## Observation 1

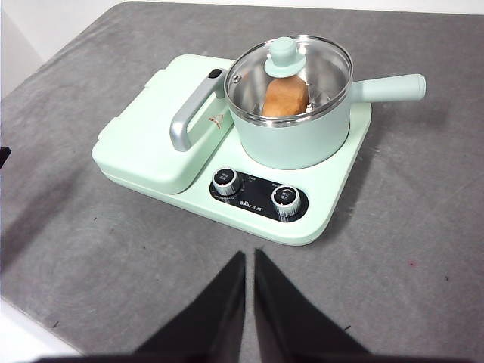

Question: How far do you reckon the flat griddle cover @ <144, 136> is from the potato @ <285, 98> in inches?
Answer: 8.4

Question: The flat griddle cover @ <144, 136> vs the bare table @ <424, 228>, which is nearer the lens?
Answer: bare table

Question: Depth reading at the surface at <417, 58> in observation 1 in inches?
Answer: 23.4

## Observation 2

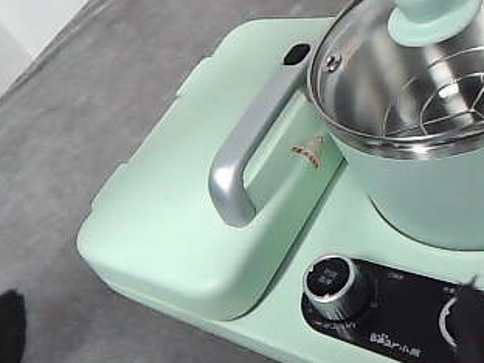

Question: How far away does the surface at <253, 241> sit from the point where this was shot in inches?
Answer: 16.9

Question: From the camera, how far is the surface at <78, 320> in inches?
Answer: 23.3

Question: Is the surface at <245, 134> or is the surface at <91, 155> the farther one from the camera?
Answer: surface at <91, 155>

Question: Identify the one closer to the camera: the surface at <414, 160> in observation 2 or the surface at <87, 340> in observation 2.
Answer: surface at <414, 160> in observation 2

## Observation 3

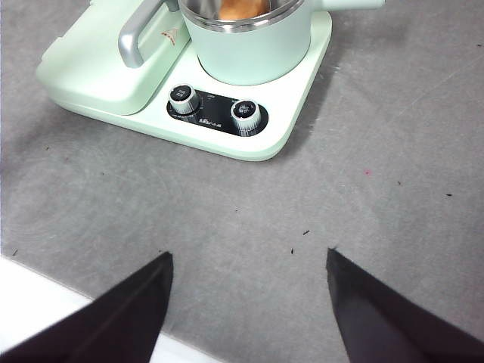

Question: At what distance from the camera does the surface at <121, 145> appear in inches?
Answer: 19.1

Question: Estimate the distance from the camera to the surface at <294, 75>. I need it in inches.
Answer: 16.7

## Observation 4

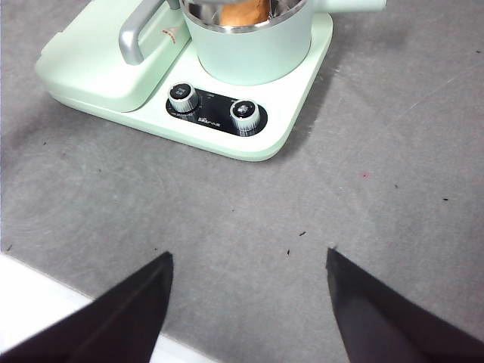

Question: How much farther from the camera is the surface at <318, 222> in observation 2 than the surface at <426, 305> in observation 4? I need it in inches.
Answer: 4.6

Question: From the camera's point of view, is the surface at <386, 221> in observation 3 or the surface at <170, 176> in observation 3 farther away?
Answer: surface at <170, 176> in observation 3

